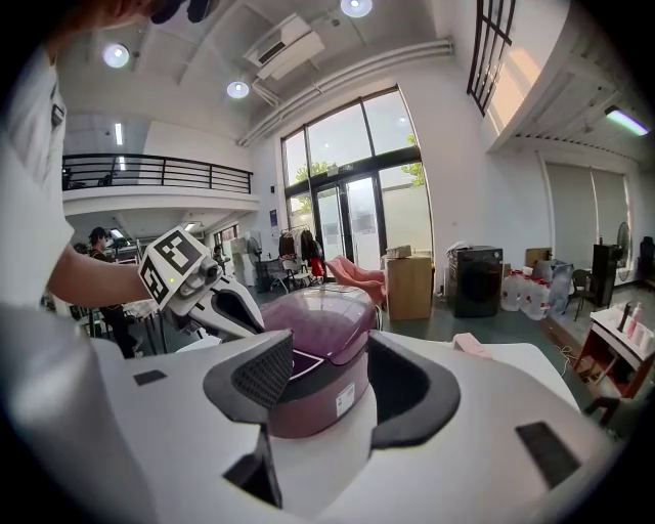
Q: how far behind the point at (209, 178), depth-wise, is the point at (246, 171)?
A: Approx. 88 centimetres.
Q: How far into the scene is the point at (299, 223), counting from the camera?
A: Approx. 418 centimetres.
Q: How far away does the point at (295, 216) sit from the point where this was shot?
A: Approx. 422 centimetres.
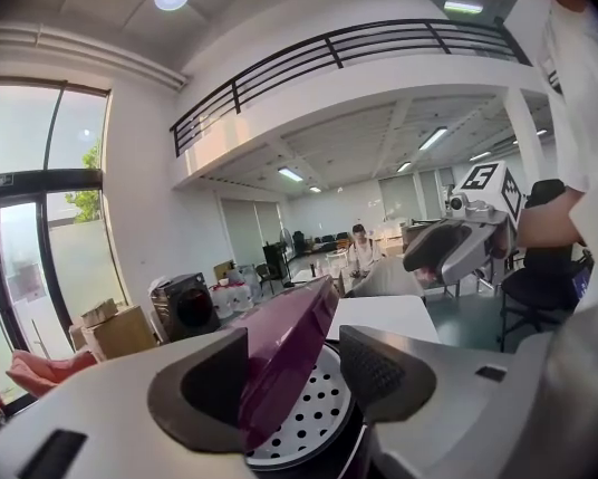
Q: how far behind the point at (158, 317), depth-wise, is the point at (163, 118)?
A: Approx. 71 centimetres.
Q: How far into the scene is the point at (425, 309), counting from the camera?
A: Approx. 54 centimetres.
Q: How far away does the point at (157, 264) sit from the point where this was shot?
A: Approx. 219 centimetres.
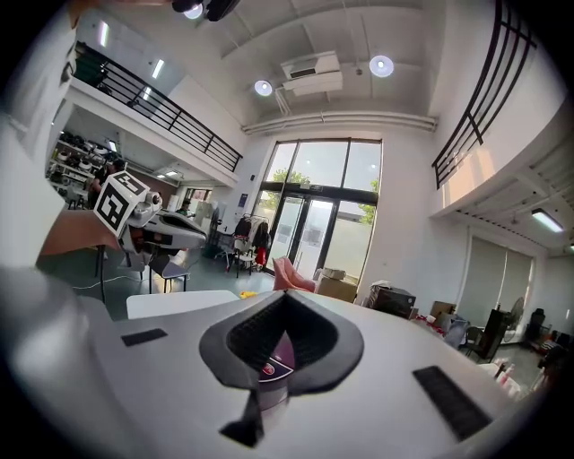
Q: how far behind the point at (343, 103), depth-wise, is the point at (246, 114)?
A: Approx. 99 centimetres.
Q: How far into the scene is the point at (247, 110), counting from the camera?
A: Approx. 432 centimetres.
Q: How far away does the point at (276, 199) sit from the point where this was shot?
A: Approx. 413 centimetres.
